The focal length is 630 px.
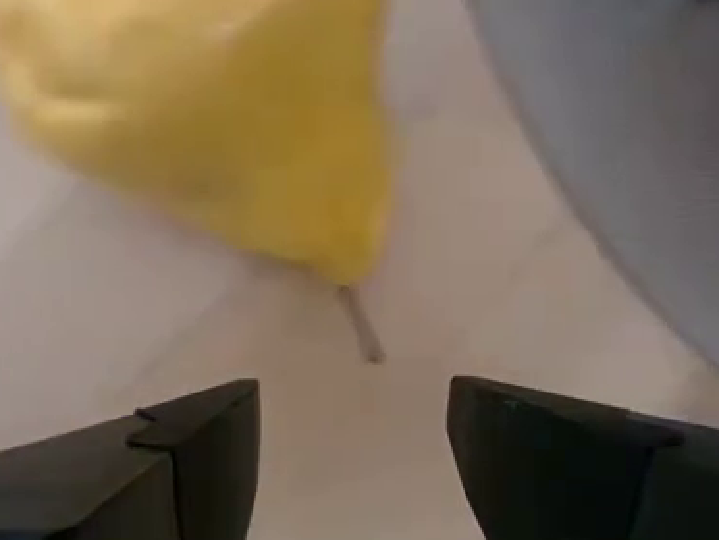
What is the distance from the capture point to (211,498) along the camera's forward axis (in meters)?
0.072

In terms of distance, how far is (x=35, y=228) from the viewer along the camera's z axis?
0.150 meters

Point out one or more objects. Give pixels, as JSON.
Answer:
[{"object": "yellow lemon", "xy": [191, 87]}]

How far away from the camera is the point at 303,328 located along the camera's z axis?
0.528 feet

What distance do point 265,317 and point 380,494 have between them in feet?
0.182

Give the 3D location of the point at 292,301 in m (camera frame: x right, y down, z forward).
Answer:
(-0.018, 0.008, 0.161)

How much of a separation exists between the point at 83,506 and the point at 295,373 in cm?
12.0

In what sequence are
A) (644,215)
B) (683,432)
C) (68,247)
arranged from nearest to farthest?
1. (683,432)
2. (68,247)
3. (644,215)

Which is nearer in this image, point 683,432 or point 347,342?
point 683,432

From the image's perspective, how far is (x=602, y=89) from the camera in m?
0.179

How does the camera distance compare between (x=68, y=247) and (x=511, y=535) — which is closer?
(x=511, y=535)

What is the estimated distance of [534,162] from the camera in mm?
175

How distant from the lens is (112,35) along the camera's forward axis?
0.105m

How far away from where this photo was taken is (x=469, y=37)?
0.173 metres

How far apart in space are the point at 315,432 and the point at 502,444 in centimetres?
8.2

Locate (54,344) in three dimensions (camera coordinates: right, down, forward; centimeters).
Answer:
(-7.7, 1.9, 15.0)

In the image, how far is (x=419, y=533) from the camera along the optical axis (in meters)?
0.164

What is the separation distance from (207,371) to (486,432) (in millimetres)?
87
